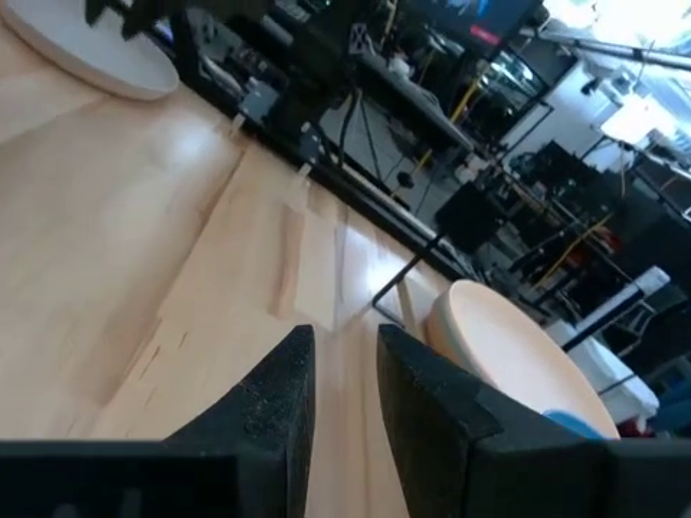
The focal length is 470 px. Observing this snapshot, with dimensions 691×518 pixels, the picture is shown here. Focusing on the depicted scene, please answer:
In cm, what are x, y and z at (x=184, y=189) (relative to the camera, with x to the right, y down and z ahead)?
(-13.6, -5.9, 38.5)

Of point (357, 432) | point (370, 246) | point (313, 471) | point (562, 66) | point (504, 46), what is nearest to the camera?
point (313, 471)

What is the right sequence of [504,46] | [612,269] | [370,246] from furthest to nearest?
[612,269]
[504,46]
[370,246]

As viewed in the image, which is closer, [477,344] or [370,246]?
[477,344]

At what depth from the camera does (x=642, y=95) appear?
14.687ft

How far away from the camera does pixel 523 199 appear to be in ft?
13.445

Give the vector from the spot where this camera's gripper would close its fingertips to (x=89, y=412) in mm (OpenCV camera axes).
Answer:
(-116, 49, 90)

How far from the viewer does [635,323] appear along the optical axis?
158.48 inches

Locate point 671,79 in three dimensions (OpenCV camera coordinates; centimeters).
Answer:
(285.0, -157.4, 433.8)

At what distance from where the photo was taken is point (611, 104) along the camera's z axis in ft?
14.931

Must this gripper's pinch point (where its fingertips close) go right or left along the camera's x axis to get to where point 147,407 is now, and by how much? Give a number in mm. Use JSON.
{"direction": "left", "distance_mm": 98}

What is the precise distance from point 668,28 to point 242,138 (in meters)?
4.855

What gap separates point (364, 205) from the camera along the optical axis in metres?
0.646

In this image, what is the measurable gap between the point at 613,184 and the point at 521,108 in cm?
130.9

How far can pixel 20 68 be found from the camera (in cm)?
34.4

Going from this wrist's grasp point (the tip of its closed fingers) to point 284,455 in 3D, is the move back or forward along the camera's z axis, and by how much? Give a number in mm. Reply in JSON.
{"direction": "back", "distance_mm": 47}

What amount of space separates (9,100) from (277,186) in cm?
26.9

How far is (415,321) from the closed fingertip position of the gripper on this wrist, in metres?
0.298

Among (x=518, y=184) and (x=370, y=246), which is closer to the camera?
(x=370, y=246)

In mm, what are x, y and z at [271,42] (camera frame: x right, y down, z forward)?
(-153, -443, 946)

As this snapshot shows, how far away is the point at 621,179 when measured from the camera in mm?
3887

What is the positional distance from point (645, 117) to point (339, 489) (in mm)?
5241

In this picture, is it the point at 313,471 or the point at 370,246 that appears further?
the point at 370,246

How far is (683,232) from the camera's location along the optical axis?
12.450 feet

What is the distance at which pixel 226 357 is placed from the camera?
0.282 meters

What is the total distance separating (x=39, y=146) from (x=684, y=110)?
537.3 centimetres

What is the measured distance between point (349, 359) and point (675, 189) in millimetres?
4984
